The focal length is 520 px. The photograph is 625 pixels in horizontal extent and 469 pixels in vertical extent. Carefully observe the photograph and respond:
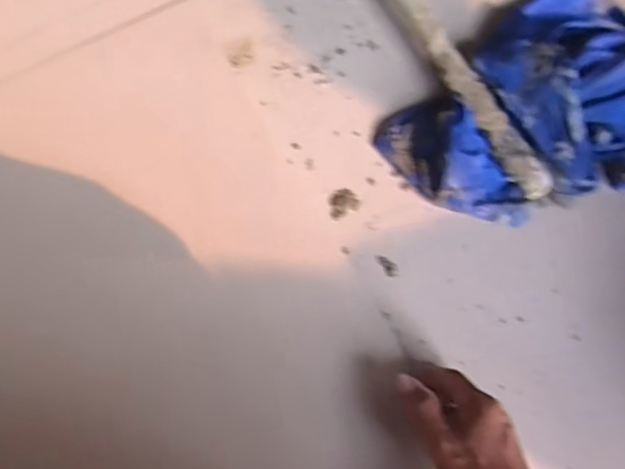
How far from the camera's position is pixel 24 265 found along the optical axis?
44.5 cm

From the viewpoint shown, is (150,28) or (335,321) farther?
(150,28)

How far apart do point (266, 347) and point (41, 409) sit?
211mm

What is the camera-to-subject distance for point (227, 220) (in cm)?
48.4

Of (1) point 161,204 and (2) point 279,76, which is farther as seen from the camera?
(2) point 279,76

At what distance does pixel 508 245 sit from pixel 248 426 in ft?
0.961

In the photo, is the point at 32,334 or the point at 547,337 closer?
the point at 32,334

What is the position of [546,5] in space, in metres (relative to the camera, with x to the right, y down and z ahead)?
(0.229, -0.229, 0.566)

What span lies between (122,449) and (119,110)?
0.322 metres

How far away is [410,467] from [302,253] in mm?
199

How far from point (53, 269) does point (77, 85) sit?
0.611 ft

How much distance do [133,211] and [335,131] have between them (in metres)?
0.211

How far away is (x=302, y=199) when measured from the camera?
50.3cm

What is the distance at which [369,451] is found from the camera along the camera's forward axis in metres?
0.451

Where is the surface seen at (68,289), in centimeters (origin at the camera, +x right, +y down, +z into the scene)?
(-22.7, 5.2, 46.0)

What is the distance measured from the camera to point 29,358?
1.456 feet

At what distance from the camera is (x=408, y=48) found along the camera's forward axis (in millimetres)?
547

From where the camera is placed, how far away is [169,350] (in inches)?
19.02

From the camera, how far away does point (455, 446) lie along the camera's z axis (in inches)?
15.06

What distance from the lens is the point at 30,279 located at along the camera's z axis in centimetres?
44.7

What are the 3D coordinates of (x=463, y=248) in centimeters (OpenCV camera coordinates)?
(13.6, 1.3, 51.0)
